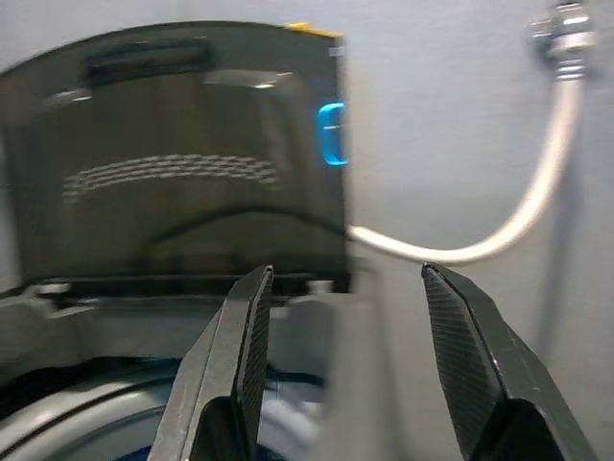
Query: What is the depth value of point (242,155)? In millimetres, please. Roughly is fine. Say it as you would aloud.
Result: Four hundred thirty-two millimetres
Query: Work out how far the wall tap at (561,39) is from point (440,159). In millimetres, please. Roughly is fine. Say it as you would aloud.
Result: One hundred eighty-five millimetres
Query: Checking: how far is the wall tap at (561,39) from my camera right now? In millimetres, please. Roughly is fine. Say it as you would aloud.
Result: Four hundred nineteen millimetres
